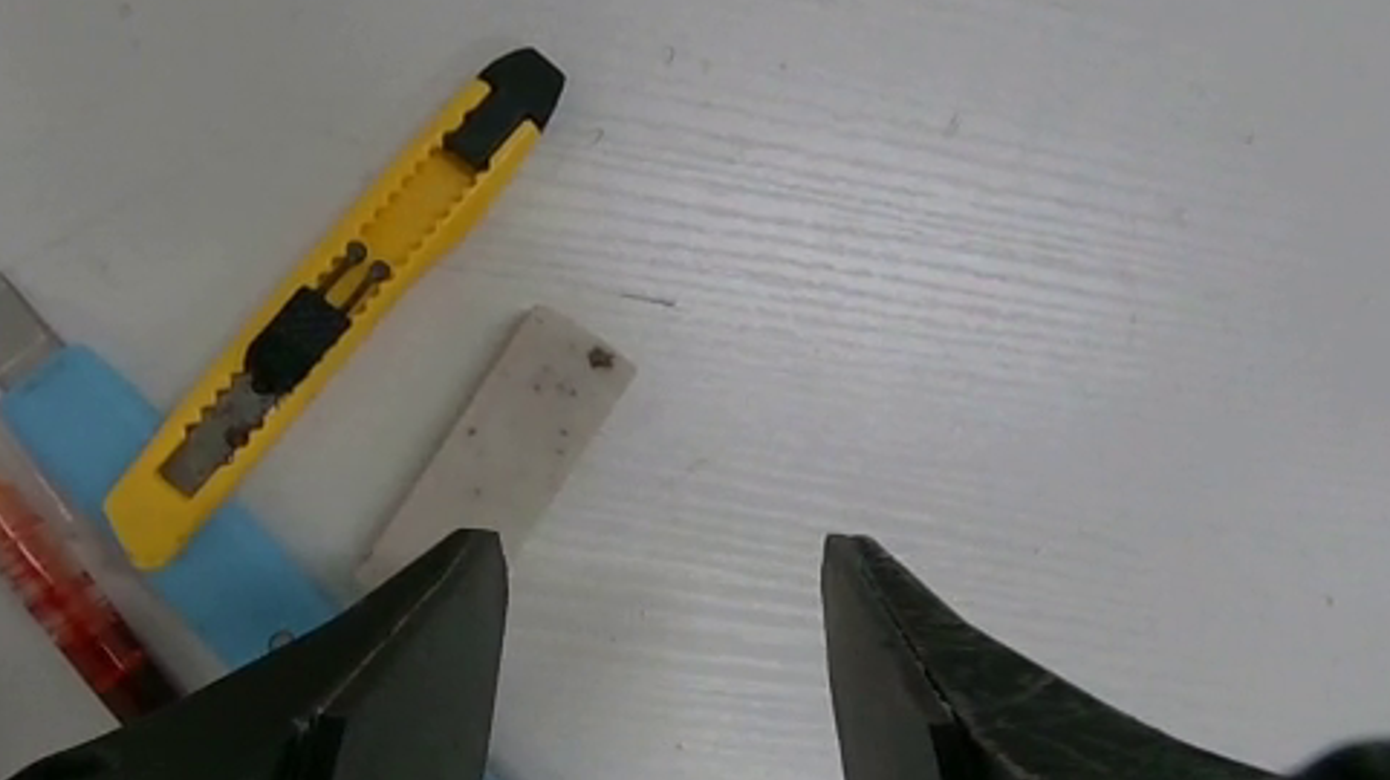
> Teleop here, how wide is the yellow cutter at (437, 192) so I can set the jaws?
14mm
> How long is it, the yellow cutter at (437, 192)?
102mm
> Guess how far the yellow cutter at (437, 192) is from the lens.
186mm
